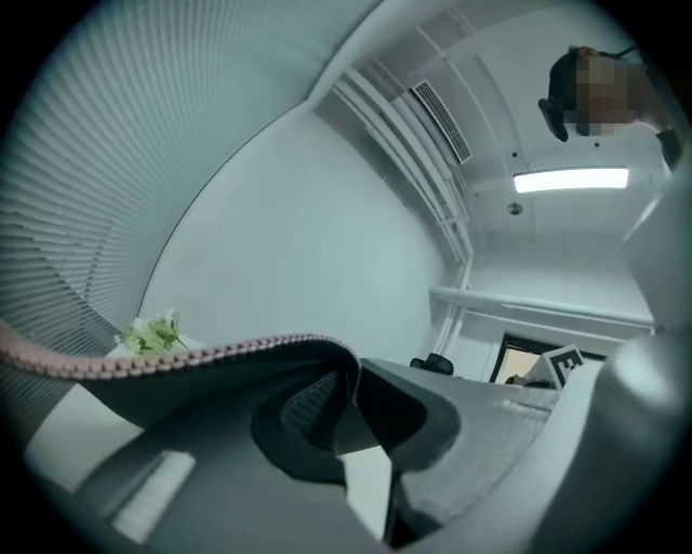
d(the spot at [460, 201], the spot at [370, 135]) (metres)	1.2
the spot at [415, 354] camera depth (metres)	1.8
deeper of the spot at [353, 247] and the spot at [211, 226]	spot at [353, 247]
the spot at [335, 282] to the spot at [211, 226] dist (metres)	0.9
depth order the spot at [460, 201] vs the spot at [335, 282] - farther	spot at [460, 201]
